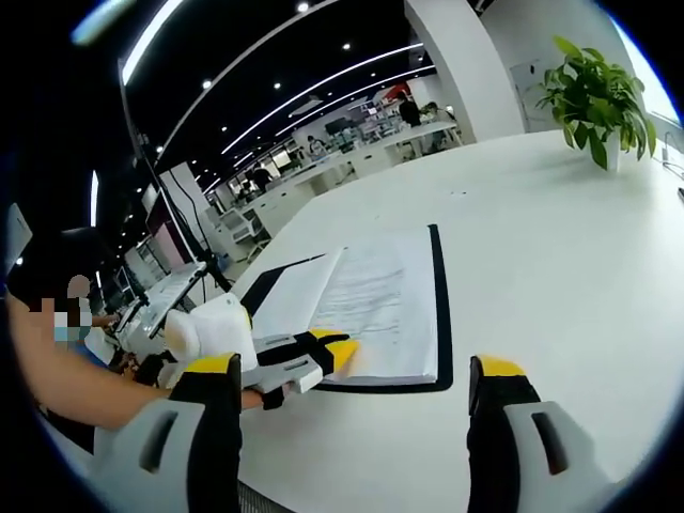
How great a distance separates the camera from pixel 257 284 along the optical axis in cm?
57.8

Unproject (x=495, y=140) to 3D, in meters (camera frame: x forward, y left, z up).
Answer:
(0.771, -0.662, 0.557)

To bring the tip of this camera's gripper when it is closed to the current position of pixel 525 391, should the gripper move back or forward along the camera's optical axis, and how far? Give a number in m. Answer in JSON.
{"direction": "back", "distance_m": 0.042}

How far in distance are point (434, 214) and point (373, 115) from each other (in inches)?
195.53

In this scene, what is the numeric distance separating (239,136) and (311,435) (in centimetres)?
595.9

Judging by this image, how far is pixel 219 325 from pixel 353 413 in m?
0.157

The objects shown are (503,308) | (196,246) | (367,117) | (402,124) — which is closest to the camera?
(503,308)

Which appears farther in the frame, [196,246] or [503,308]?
[196,246]

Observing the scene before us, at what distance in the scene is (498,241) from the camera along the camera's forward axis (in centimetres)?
29.8

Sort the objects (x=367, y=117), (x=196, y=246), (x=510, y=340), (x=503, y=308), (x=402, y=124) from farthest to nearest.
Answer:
(x=367, y=117)
(x=402, y=124)
(x=196, y=246)
(x=503, y=308)
(x=510, y=340)

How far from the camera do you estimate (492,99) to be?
1.691m

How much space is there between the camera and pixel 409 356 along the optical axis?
210 mm

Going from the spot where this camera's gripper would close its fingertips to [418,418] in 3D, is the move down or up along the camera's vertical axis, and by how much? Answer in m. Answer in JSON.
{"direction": "down", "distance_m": 0.082}

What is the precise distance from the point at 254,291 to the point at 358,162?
210.5 cm

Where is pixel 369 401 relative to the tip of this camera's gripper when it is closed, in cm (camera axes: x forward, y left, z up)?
(7.5, -1.4, -8.3)

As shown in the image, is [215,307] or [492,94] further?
[492,94]

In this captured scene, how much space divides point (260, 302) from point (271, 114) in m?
5.536

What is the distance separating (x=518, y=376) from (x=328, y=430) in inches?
7.37

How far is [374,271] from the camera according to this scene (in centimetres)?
36.0

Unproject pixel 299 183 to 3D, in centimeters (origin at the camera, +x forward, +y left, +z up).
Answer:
(260.9, 63.3, 96.2)

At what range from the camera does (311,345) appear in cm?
24.0

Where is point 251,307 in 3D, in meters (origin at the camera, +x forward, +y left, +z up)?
(0.484, 0.233, -0.107)

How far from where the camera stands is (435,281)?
29.8 cm

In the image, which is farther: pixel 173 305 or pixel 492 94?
pixel 492 94

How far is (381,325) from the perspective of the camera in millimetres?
264

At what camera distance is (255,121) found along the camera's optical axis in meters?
4.262

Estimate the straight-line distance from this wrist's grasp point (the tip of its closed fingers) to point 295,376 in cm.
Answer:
9.1
